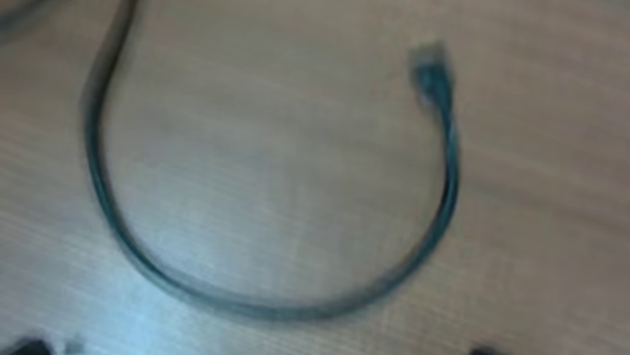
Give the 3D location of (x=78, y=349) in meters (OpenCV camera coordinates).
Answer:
(-0.090, 0.066, 0.187)

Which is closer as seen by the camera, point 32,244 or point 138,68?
point 32,244

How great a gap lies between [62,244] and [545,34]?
23.6 centimetres

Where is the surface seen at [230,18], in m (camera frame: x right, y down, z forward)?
(-0.041, -0.077, 0.246)

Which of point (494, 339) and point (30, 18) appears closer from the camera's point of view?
point (494, 339)

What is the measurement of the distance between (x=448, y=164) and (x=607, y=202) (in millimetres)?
65

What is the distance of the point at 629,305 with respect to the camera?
20.6 centimetres

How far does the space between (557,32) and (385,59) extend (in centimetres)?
8.2

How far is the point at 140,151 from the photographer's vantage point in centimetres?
21.8

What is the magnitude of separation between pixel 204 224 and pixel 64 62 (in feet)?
0.350

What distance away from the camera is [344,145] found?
0.224m

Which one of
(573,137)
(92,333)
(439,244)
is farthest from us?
(573,137)

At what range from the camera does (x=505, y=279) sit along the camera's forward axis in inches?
8.13

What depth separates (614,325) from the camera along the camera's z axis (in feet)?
0.665

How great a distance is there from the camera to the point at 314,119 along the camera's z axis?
0.228 metres

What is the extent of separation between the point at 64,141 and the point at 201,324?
0.333 ft

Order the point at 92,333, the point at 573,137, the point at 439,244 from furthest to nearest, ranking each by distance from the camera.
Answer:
the point at 573,137, the point at 439,244, the point at 92,333

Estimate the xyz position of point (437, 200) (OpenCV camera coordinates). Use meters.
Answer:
(0.050, 0.009, 0.217)

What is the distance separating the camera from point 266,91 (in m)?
0.232

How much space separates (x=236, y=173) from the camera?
0.217m

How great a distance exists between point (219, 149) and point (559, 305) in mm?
149

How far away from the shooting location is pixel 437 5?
25.4cm

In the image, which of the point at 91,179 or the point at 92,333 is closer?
the point at 92,333
